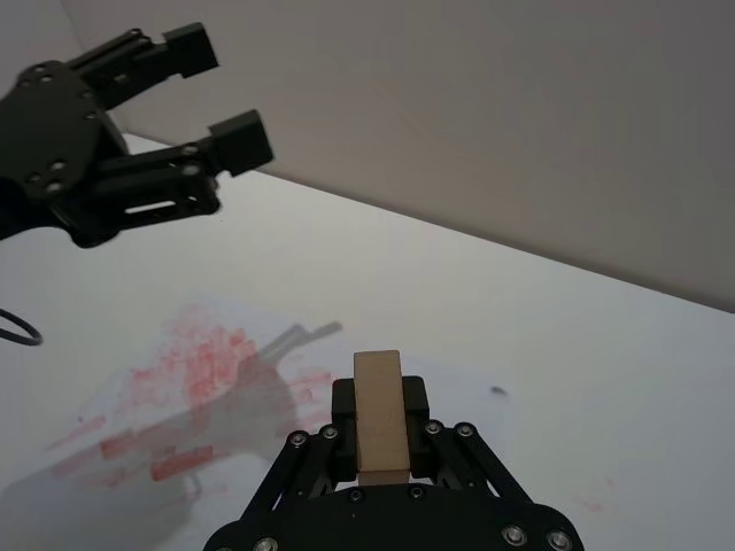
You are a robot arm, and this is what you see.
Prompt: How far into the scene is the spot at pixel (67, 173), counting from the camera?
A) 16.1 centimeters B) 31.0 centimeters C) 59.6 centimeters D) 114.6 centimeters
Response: A

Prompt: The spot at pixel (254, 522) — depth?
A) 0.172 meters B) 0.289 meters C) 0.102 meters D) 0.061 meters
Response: C

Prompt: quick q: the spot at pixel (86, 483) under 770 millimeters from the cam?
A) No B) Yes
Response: B

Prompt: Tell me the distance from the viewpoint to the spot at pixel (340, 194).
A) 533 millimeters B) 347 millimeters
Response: A

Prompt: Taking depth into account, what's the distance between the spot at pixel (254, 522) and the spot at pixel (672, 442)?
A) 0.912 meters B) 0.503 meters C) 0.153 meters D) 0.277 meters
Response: D

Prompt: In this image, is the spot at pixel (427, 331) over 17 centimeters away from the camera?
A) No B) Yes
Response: B

